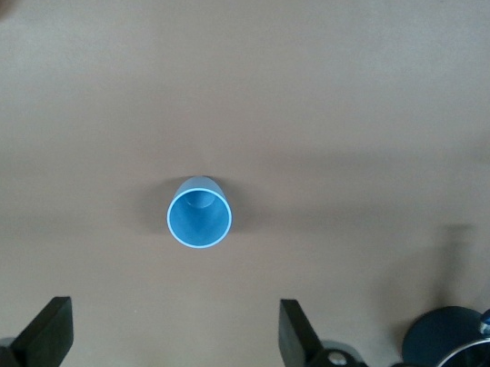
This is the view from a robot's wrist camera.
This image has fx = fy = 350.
how much left or right till im lined up with the outer cup at (198, 210)
Answer in cm.
Answer: Best guess: 1 centimetre right.
gripper pushed 60 centimetres where it points... still short of the outer cup at (198, 210)? Yes or no?
Answer: No.
